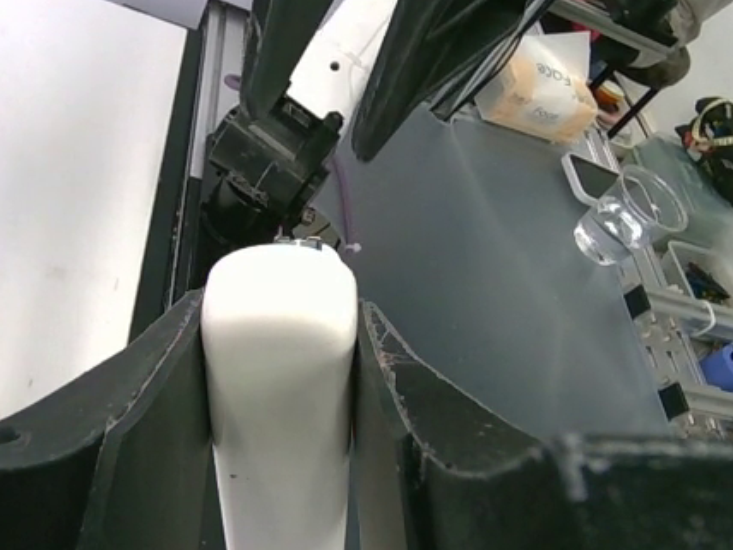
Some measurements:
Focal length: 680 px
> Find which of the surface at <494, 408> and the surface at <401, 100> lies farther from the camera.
The surface at <494, 408>
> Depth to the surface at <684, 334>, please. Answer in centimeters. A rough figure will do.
Approximately 79 cm
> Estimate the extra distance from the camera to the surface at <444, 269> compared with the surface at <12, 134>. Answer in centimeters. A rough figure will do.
Approximately 16 cm
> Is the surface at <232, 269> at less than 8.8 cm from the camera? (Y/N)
N
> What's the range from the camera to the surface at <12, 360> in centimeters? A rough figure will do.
Approximately 42 cm
